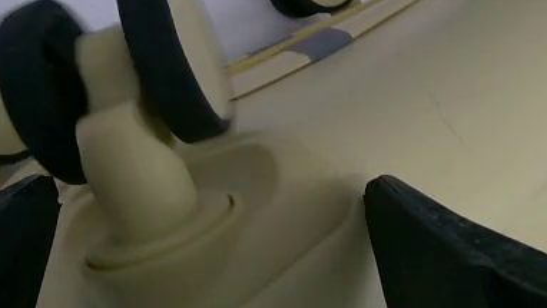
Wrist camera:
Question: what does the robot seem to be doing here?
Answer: it seems to be reaching for or handling a caster on a cream-colored base.

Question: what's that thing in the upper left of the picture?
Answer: it looks like a cream caster with a pair of black-rimmed wheels.

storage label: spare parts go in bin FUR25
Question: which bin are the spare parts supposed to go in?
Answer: bin FUR25

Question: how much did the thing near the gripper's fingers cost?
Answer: can't tell from the photo

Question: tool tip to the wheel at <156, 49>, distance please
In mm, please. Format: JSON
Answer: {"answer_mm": 41}

